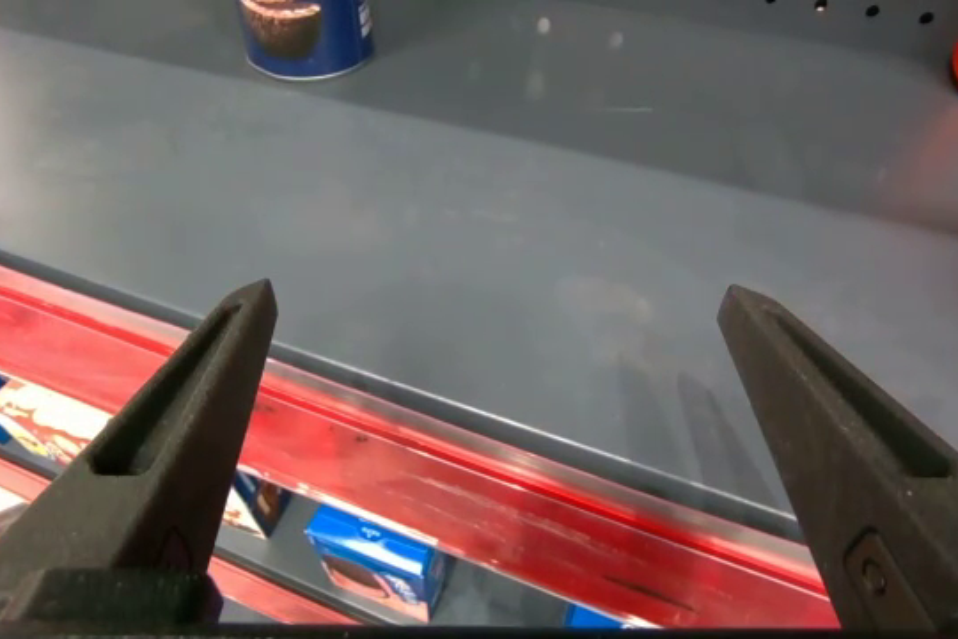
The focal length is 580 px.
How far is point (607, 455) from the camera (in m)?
0.151
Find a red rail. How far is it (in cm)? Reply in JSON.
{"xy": [666, 567], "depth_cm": 15.2}
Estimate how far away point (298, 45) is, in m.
0.258
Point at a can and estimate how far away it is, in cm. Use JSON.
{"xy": [307, 38], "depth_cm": 25.6}
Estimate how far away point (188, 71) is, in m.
0.272
